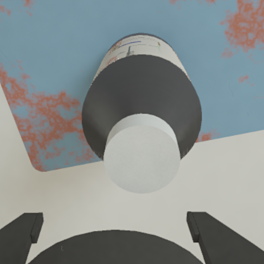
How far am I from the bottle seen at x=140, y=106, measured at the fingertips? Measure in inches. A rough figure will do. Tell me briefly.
2 inches away.
